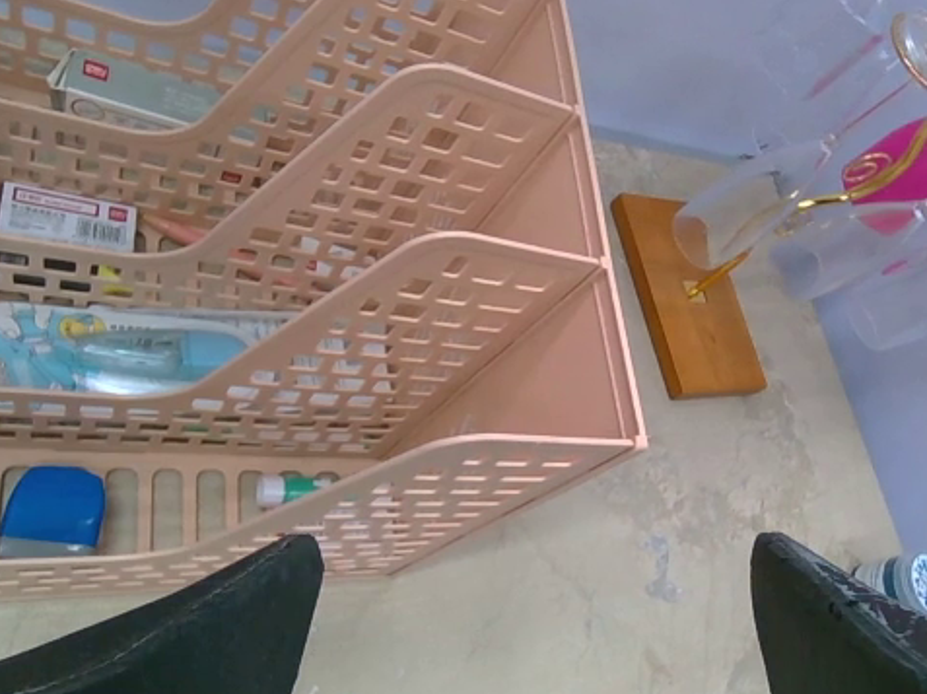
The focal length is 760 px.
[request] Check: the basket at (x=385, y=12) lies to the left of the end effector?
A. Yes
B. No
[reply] A. Yes
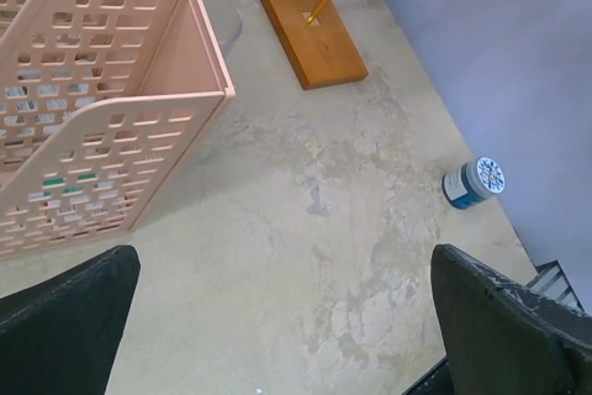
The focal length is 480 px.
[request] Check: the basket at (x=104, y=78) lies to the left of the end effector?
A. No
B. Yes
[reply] B. Yes
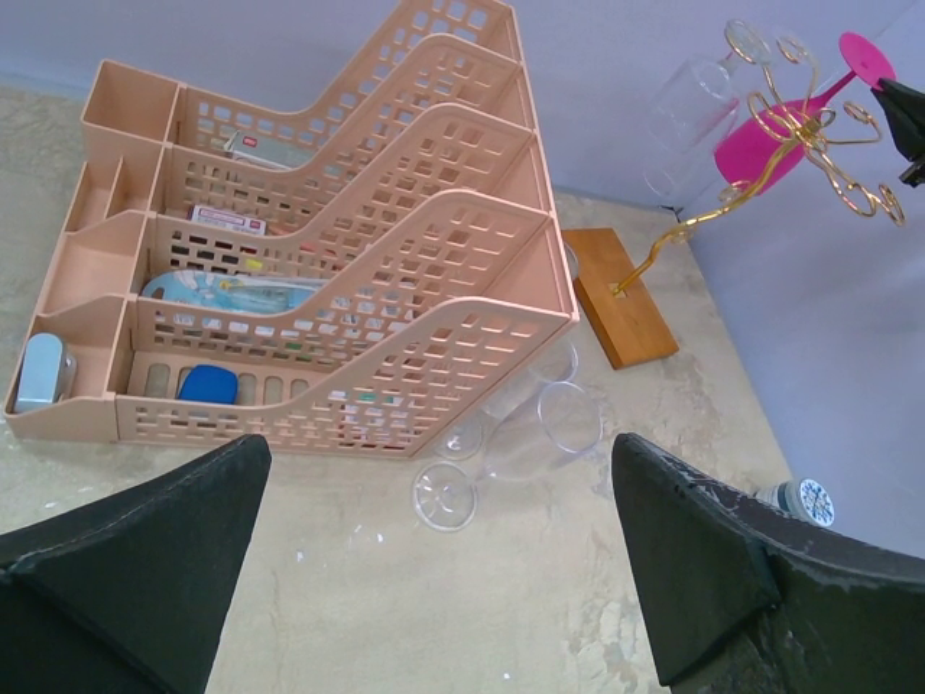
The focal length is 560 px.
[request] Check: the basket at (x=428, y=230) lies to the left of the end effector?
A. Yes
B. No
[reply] A. Yes
